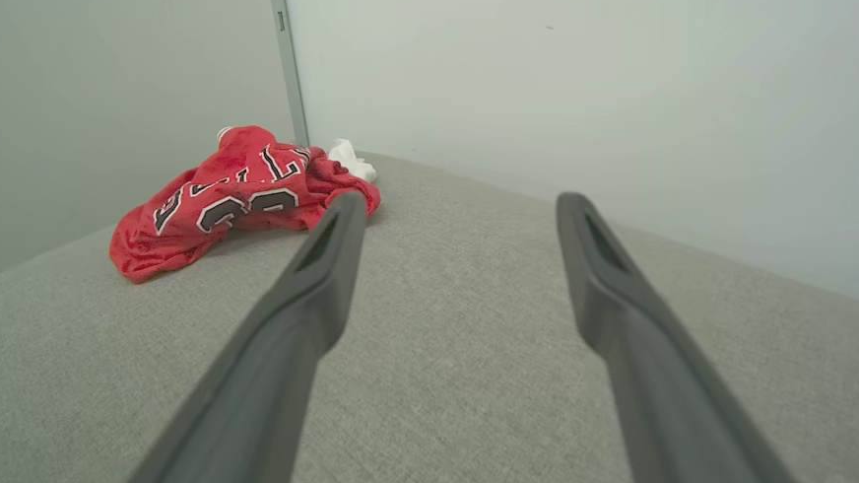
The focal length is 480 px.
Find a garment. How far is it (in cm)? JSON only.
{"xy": [232, 198], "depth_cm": 40.4}
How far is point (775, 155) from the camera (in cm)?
49.6
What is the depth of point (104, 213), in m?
0.804
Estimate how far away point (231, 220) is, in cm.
42.0
